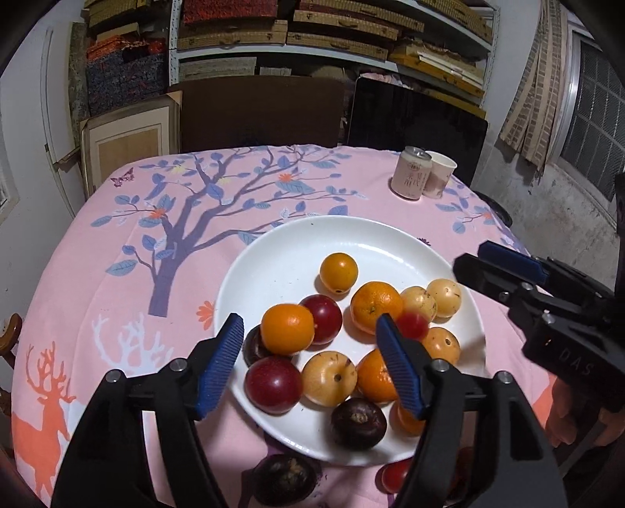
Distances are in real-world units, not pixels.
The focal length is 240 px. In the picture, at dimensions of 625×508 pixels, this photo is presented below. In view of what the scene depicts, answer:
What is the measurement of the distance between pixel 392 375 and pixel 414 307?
12.4 centimetres

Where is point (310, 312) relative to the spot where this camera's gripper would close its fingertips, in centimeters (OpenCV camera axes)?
(0.1, 0.4, 3.5)

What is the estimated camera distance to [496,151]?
3.811 ft

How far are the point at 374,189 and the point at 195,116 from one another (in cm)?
102.0

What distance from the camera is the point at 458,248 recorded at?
0.336m

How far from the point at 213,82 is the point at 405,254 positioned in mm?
1181

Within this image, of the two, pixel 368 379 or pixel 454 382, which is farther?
pixel 368 379

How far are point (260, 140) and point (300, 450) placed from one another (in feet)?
4.073

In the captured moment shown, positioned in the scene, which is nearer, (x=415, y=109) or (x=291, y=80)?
(x=291, y=80)

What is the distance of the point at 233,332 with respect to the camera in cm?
10.5

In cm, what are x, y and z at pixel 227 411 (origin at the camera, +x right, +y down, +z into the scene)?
(-6.4, 12.1, 15.3)

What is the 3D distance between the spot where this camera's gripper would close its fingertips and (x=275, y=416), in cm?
7.7

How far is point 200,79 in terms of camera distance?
0.841 metres

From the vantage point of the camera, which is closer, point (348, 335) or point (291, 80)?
point (348, 335)

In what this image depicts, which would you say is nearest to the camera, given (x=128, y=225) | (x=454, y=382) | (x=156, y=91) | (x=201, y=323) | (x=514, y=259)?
(x=454, y=382)

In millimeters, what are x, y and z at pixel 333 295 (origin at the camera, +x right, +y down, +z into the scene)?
(25, 38, 240)

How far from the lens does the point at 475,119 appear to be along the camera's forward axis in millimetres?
1081

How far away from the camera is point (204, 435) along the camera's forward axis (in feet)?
0.441

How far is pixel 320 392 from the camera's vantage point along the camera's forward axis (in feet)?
0.479

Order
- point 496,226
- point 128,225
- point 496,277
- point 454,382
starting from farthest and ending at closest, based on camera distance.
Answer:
point 496,226 → point 128,225 → point 496,277 → point 454,382

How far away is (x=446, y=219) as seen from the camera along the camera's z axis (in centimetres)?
39.2

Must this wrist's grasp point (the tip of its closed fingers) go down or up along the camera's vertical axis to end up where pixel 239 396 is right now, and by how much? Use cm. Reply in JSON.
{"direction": "down", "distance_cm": 5.7}

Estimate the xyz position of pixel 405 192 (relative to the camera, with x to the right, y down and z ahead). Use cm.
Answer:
(18.0, -12.3, 41.4)

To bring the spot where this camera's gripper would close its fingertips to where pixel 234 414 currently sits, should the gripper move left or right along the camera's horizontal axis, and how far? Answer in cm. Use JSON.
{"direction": "left", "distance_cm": 5.8}

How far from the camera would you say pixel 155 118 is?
2.776ft

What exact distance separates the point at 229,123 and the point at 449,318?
47.36 inches

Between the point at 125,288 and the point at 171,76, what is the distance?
47.47 inches
